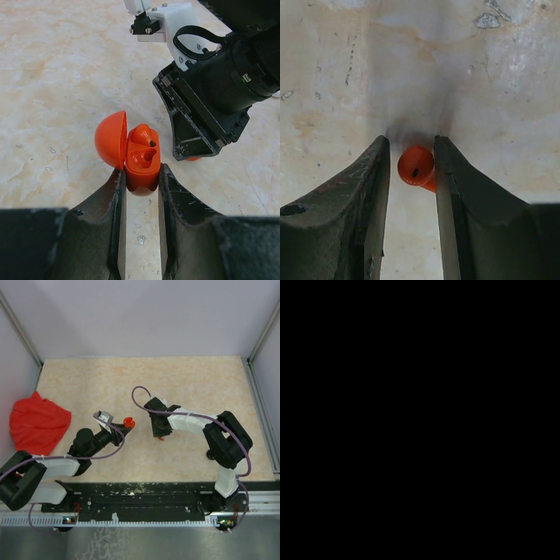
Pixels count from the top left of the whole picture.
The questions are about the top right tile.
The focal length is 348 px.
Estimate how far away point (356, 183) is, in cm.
9.1
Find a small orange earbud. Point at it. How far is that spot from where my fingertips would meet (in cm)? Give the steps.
Where the fingertips would meet: at (413, 141), depth ≈ 14.9 cm
Small orange earbud: at (416, 165), depth ≈ 14.6 cm
Ahead = object depth - fingertip depth = 14.6 - 14.9 = -0.3 cm
Right of the fingertips ≈ 0.1 cm
Down from the fingertips ≈ 1.0 cm
Total distance = √(ahead² + right² + down²) = √((-0.3)² + 0.1² + 1.0²) = 1.0 cm
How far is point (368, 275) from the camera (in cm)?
8.8
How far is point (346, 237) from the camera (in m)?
0.060
